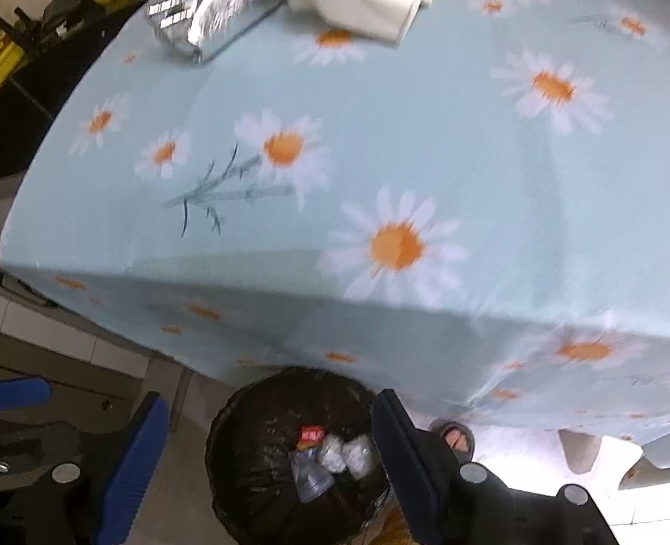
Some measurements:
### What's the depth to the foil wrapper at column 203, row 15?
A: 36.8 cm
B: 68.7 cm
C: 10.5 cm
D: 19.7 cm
D

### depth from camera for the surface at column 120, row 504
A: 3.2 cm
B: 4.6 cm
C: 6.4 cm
C

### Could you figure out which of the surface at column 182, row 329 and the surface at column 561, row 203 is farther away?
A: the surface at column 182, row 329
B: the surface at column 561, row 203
A

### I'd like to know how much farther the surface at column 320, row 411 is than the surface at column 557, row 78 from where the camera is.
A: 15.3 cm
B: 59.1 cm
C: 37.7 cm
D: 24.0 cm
C

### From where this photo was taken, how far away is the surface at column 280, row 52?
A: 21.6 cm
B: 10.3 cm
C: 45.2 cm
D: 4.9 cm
A

